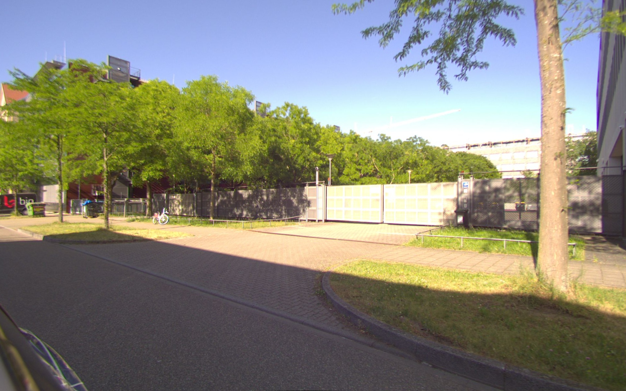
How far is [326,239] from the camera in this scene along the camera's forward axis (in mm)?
11564

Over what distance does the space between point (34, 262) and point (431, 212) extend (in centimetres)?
1502

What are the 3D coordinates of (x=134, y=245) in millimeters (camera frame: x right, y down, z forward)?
(-5718, 1647, 10695)

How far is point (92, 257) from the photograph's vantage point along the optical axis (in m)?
8.85

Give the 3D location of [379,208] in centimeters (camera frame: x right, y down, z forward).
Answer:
(387, 76, 1769)

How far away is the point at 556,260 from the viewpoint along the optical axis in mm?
7038

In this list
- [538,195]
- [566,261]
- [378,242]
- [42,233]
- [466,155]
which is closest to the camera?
[566,261]

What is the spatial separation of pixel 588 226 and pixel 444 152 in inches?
1117

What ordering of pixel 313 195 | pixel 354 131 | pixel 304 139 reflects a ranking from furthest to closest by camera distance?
1. pixel 354 131
2. pixel 304 139
3. pixel 313 195

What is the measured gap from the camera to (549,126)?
415 centimetres

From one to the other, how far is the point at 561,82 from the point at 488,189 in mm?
11186

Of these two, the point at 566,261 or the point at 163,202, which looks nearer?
the point at 566,261

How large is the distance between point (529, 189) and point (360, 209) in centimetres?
813

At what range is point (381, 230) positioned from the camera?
14.1 metres

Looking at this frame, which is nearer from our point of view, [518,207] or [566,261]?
[566,261]

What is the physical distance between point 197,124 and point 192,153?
8.70 feet

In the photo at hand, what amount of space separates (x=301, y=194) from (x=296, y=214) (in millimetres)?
1350

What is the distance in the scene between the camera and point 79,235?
1329 centimetres

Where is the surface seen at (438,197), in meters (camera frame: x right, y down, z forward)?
(6.28, 0.14, 15.71)

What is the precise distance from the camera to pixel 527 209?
43.4ft

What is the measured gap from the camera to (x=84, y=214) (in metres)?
29.3

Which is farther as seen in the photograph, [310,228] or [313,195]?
[313,195]

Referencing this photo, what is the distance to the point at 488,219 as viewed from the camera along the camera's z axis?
558 inches
